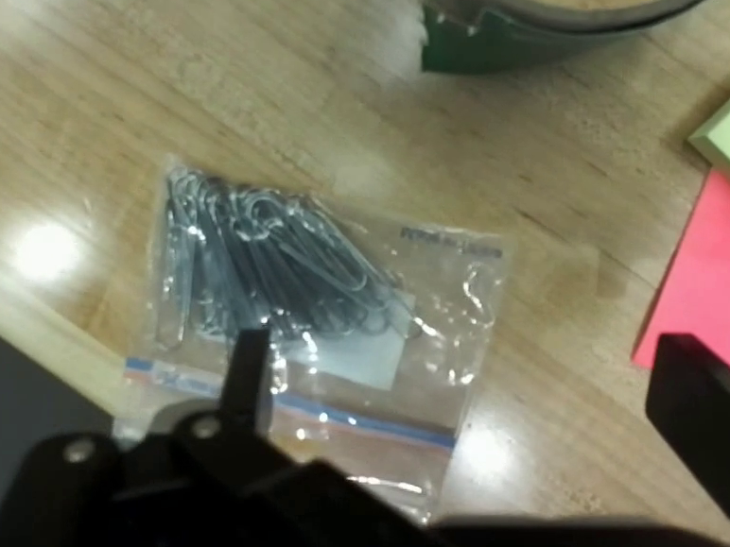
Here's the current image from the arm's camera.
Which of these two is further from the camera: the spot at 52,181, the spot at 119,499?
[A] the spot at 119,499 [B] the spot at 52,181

B

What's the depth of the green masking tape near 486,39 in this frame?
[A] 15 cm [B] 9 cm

A

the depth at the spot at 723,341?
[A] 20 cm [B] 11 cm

A

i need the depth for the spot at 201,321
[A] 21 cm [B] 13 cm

A

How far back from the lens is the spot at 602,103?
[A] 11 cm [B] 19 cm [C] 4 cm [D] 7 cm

B

